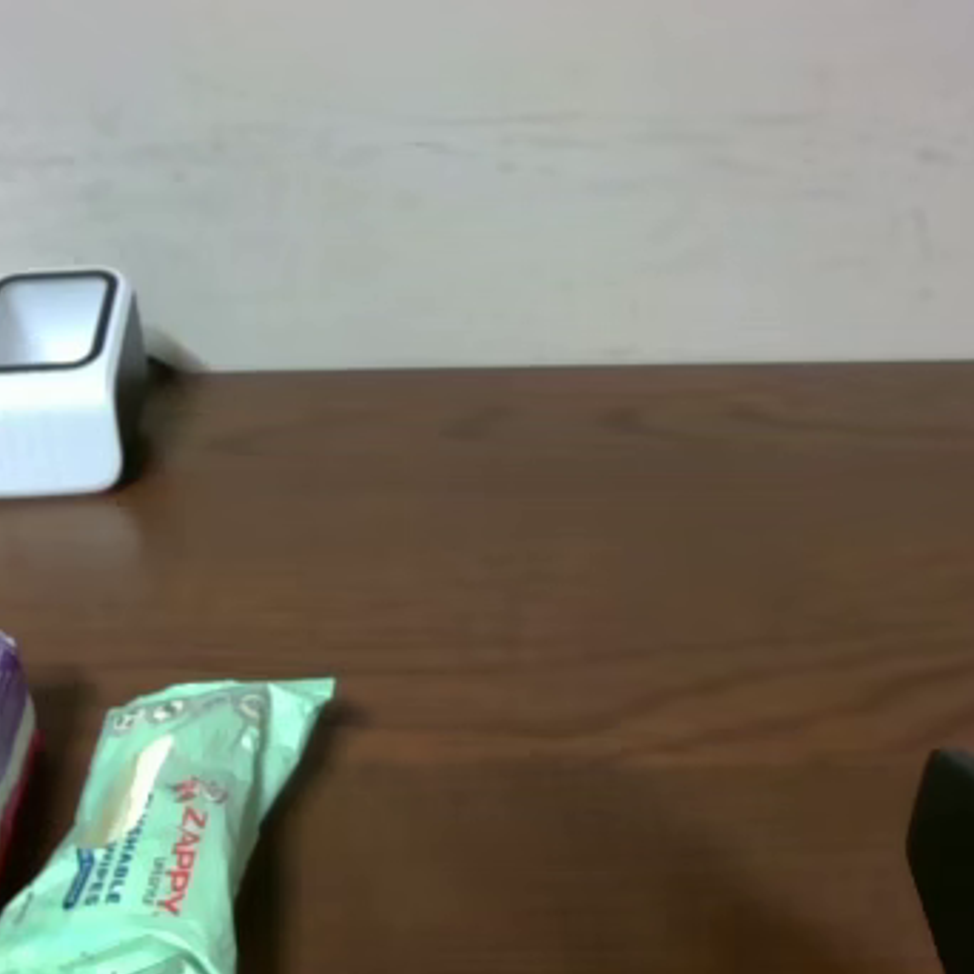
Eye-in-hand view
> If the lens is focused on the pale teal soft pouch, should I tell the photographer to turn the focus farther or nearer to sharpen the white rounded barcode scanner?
farther
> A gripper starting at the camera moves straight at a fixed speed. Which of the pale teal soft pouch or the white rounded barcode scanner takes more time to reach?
the white rounded barcode scanner
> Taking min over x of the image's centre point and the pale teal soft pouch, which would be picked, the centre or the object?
the object
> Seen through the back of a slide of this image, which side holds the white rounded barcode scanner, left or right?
right
